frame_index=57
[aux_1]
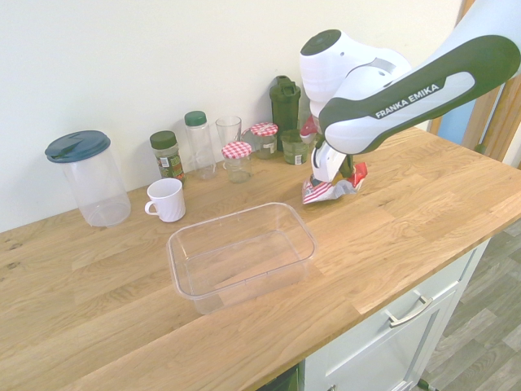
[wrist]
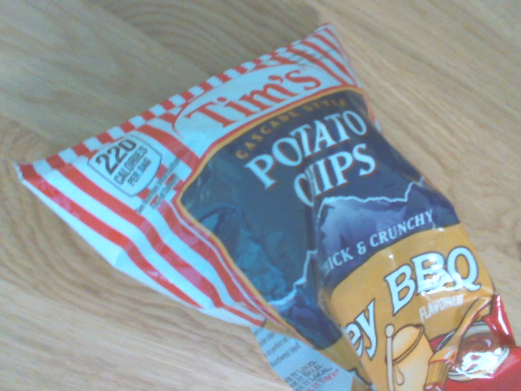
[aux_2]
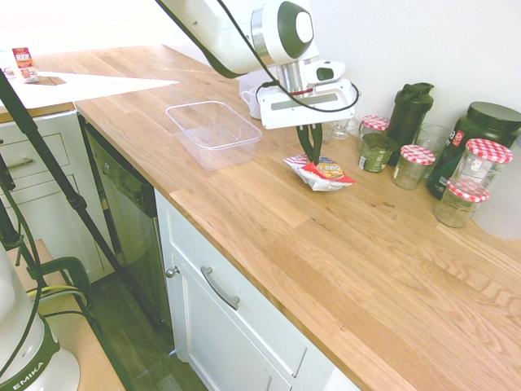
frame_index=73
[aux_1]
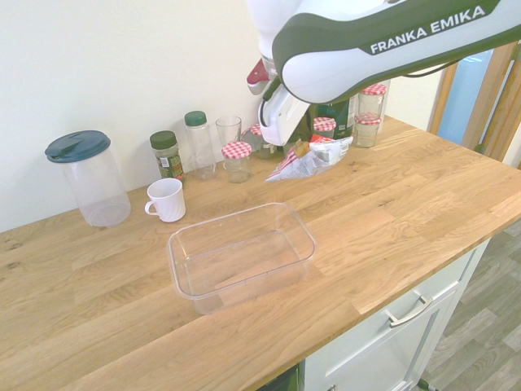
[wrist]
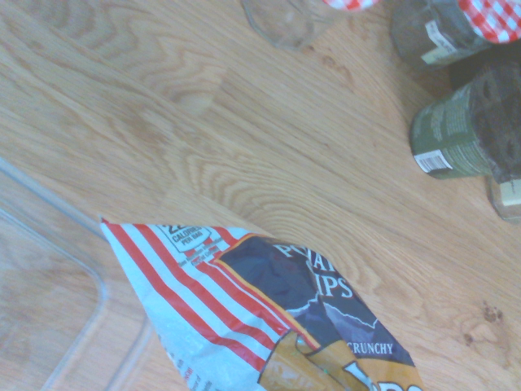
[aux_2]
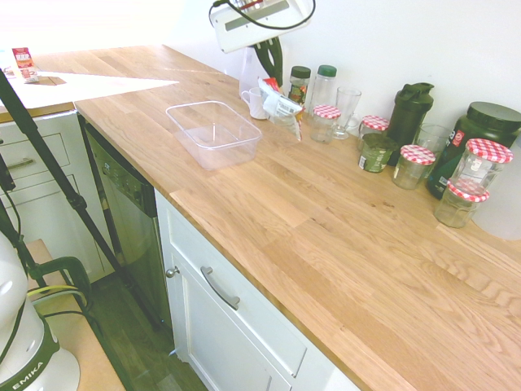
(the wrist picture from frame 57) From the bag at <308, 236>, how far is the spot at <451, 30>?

Close to 16.1 cm.

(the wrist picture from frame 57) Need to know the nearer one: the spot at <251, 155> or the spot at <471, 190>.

Pretty sure it's the spot at <251, 155>.

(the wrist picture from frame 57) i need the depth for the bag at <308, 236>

Approximately 15.3 cm.

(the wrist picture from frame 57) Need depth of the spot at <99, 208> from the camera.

It's 17.3 cm away.

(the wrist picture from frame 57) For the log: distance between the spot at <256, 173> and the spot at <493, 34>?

approx 18.1 cm

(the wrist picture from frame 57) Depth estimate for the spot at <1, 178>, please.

About 18.0 cm from the camera.

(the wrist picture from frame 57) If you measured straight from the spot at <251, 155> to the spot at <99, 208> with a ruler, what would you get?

I get 5.7 cm.

